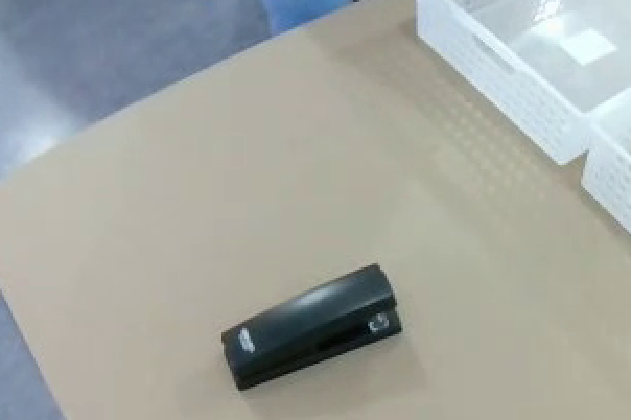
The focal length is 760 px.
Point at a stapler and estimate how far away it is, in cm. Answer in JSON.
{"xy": [314, 327], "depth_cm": 47.5}
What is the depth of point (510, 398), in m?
0.510
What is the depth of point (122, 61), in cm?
188.9
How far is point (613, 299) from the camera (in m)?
0.558
